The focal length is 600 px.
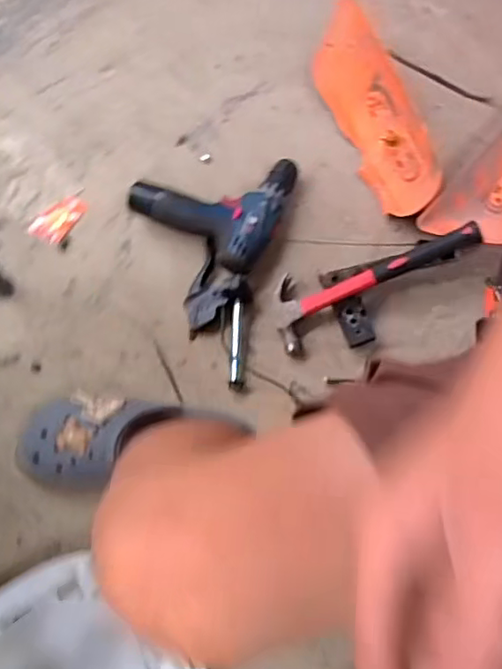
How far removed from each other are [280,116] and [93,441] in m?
0.525

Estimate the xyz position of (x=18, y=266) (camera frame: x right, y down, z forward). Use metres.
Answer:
(-0.302, -0.092, 0.815)

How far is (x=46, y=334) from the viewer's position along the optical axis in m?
0.789

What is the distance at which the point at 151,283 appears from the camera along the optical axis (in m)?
0.801

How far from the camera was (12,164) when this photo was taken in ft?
2.854

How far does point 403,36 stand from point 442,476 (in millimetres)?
865

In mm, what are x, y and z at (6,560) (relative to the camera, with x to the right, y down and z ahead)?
(-277, 258, 713)

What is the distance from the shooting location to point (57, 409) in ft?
2.352

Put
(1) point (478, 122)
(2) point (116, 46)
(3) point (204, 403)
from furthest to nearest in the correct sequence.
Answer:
(2) point (116, 46) > (1) point (478, 122) > (3) point (204, 403)

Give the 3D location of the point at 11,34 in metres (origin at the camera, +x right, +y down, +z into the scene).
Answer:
(-0.365, -0.465, 0.956)

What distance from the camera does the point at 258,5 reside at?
3.057 feet

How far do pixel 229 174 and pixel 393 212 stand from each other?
236 mm

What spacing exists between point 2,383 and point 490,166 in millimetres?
699

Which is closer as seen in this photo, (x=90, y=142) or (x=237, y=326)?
(x=237, y=326)

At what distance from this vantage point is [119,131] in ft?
2.875

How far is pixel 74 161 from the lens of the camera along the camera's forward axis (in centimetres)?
86.7

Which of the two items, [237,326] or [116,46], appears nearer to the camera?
[237,326]

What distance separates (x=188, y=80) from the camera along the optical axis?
0.907 metres

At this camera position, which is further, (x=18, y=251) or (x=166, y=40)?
(x=166, y=40)

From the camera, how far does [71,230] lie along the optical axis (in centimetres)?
83.6

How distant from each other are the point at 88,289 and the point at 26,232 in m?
0.124

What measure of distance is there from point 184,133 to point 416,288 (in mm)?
404

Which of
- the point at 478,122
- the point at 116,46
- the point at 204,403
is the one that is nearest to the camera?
the point at 204,403
